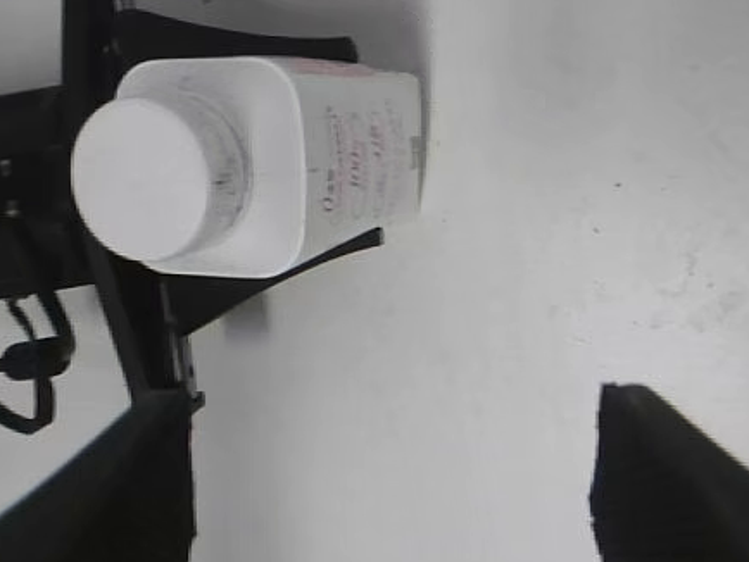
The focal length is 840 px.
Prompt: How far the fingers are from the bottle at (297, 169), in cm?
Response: 10.5 centimetres.

